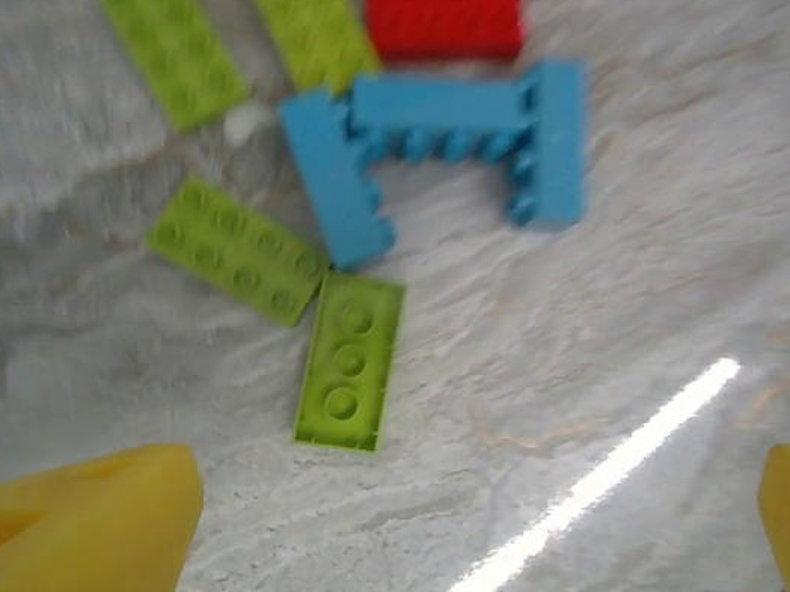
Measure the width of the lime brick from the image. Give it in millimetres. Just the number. 31
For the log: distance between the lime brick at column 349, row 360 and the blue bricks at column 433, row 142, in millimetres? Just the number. 90
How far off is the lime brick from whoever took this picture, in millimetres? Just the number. 223
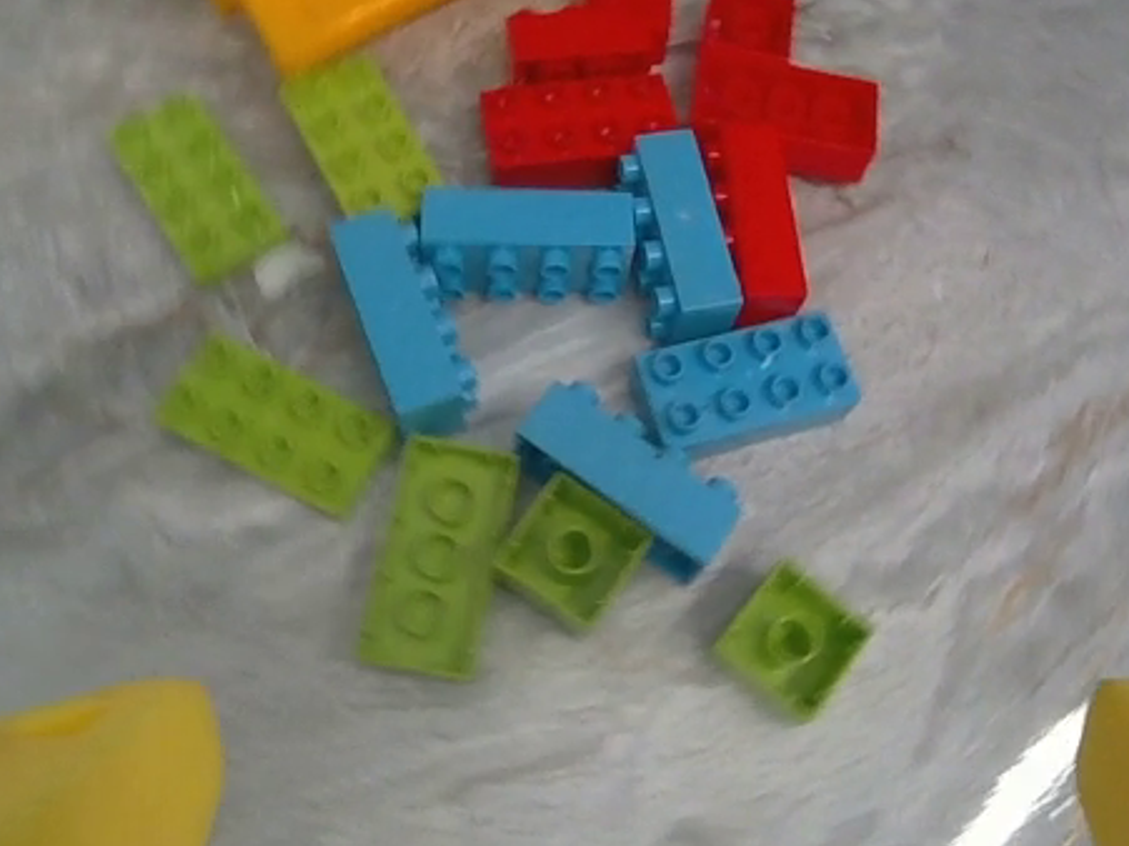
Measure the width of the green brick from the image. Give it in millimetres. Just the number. 31
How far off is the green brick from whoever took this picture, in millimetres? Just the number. 270
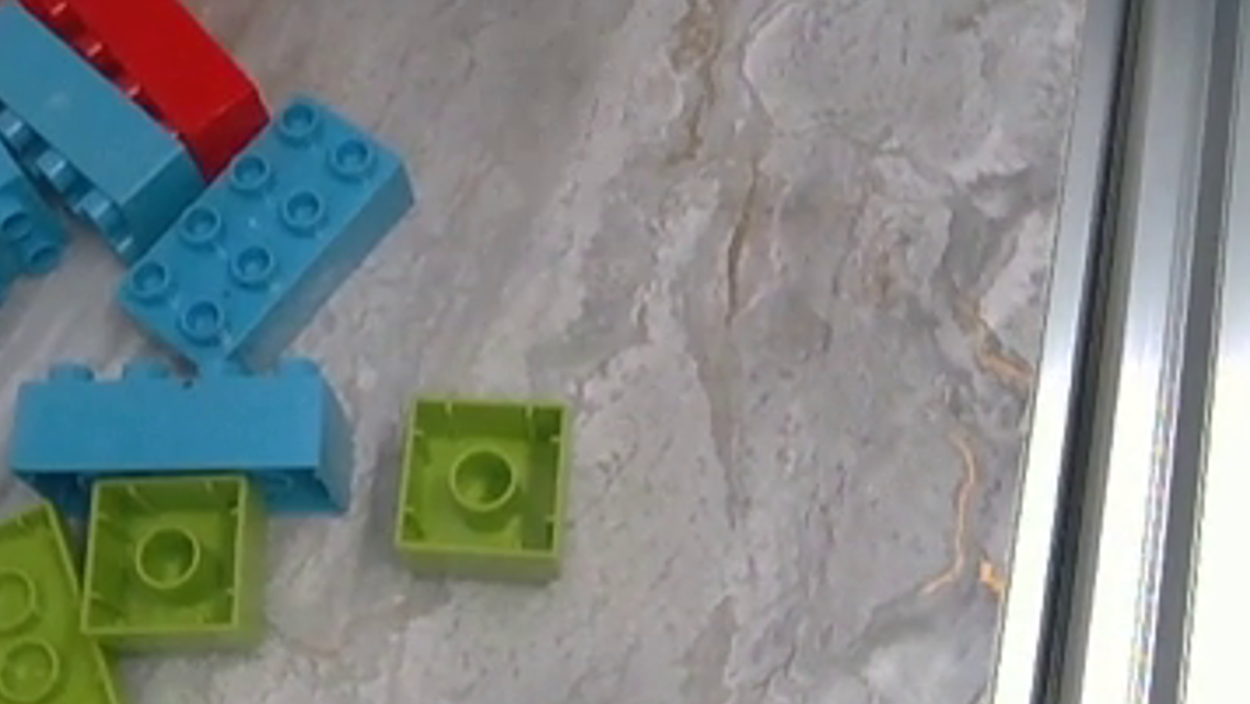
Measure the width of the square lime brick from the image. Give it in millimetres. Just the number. 33
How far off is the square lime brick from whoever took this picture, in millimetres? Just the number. 276
